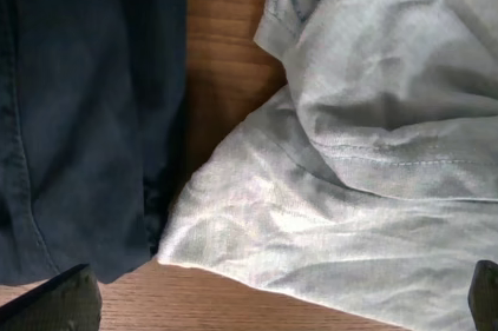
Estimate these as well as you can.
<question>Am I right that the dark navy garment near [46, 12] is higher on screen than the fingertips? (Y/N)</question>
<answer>Y.</answer>
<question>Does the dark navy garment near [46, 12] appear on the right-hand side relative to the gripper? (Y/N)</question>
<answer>N.</answer>
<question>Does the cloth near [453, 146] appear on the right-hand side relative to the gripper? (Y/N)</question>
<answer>Y.</answer>
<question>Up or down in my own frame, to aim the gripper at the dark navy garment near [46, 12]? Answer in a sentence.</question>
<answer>In the gripper's own frame, pointing straight at the dark navy garment near [46, 12] requires the gripper to move up.</answer>
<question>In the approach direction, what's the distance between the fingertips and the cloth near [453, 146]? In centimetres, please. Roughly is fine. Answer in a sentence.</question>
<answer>To be level with the cloth near [453, 146], the gripper must still advance 8 cm.</answer>
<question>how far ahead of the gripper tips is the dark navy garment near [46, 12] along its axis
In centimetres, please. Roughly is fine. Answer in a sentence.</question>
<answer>The forward distance from the fingertips along the approach axis to the dark navy garment near [46, 12] is 6 cm.</answer>
